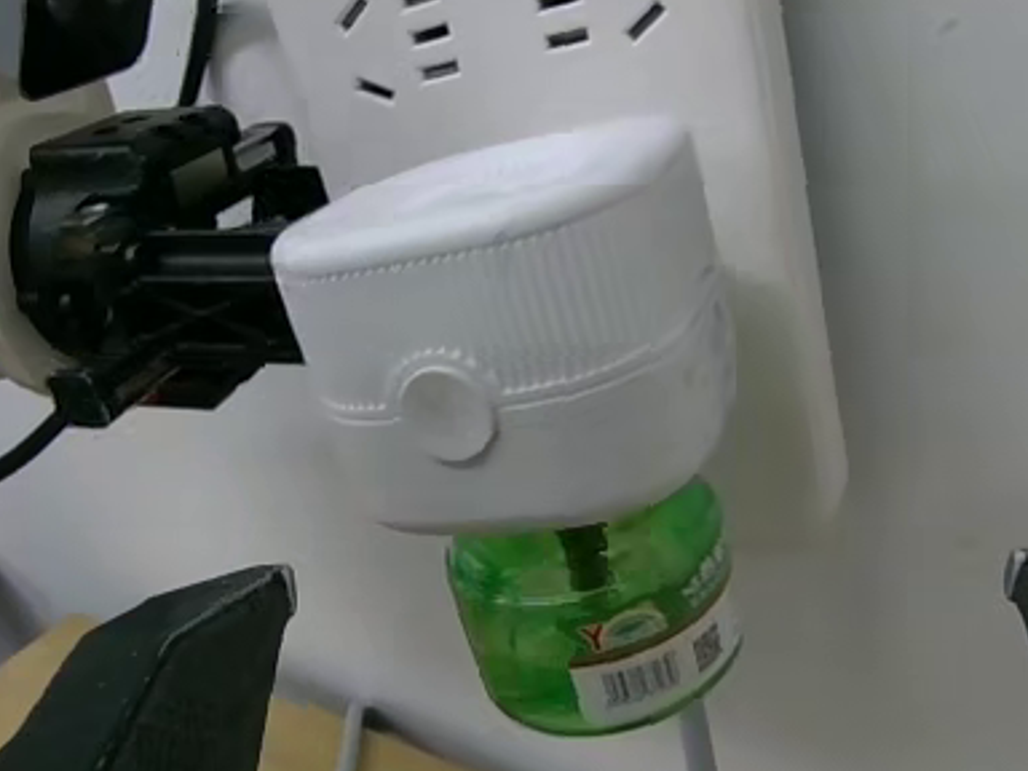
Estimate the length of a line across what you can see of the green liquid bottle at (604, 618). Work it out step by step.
Real size ~ 4.3 cm
Opposite edges: (472, 650), (727, 590)
Size in pixels = sqrt((727 - 472)**2 + (650 - 590)**2) = 262 px
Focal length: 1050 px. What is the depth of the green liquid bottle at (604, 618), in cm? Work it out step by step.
Depth = focal length * real size / size in pixels = 1050 * 4.3 / 262 = 17.2 cm
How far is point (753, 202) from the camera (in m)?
0.201
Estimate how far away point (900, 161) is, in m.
0.204
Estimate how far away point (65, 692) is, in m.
0.073
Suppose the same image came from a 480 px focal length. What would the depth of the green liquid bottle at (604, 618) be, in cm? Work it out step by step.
Depth = focal length * real size / size in pixels = 480 * 4.3 / 262 = 7.9 cm
